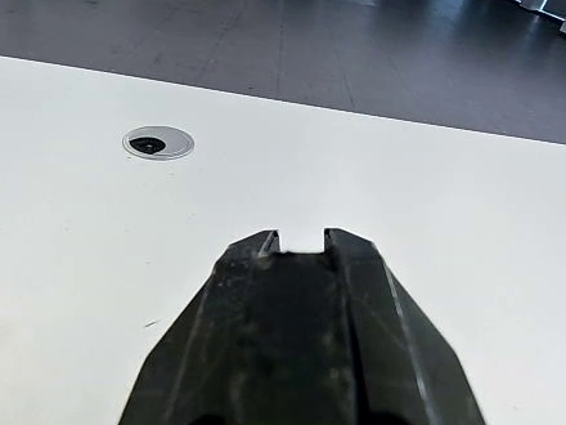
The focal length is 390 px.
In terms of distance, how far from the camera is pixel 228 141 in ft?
1.216

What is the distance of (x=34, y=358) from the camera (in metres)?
0.191

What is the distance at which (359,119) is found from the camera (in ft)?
1.459

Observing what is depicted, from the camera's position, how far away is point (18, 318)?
0.677 feet

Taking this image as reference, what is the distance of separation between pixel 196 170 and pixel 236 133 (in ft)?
0.248

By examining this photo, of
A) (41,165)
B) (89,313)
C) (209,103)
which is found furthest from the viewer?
(209,103)

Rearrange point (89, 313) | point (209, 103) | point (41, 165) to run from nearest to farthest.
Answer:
1. point (89, 313)
2. point (41, 165)
3. point (209, 103)

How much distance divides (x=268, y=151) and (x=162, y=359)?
1.020 ft

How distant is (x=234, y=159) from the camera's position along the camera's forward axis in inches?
13.74

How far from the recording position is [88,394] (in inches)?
7.10

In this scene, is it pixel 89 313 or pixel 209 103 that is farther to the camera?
pixel 209 103

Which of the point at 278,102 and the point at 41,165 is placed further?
the point at 278,102

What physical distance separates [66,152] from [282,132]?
19.1 cm

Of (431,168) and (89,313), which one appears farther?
(431,168)

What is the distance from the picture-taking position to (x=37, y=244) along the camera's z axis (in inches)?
9.76

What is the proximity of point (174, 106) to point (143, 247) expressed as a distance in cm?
20.4

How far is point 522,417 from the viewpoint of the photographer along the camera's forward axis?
0.622 ft

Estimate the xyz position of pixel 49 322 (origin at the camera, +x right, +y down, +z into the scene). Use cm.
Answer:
(-11.9, 5.6, 20.7)

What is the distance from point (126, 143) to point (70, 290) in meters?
0.159

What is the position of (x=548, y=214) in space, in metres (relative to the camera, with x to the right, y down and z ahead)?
(0.240, 0.002, 0.341)

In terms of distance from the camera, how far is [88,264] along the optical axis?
24.0 centimetres

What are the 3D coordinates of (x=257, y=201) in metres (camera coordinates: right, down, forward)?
(-0.019, -0.008, 0.307)
